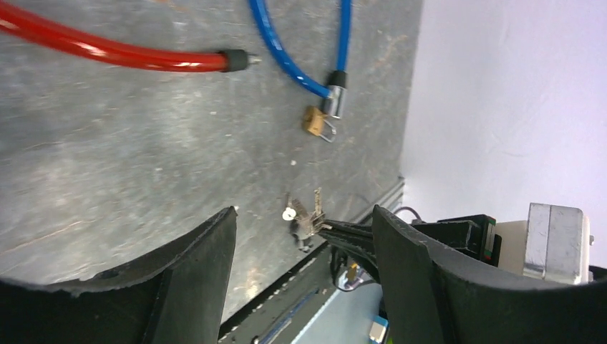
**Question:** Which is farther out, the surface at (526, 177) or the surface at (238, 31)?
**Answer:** The surface at (526, 177)

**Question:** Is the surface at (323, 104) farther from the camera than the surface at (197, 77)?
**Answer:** Yep

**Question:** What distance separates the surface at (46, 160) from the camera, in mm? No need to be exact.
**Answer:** Approximately 167 mm

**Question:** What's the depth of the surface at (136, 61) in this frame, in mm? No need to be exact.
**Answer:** Approximately 186 mm

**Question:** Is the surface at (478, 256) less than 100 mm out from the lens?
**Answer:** Nope

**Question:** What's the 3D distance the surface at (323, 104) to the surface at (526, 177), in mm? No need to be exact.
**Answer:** Approximately 555 mm

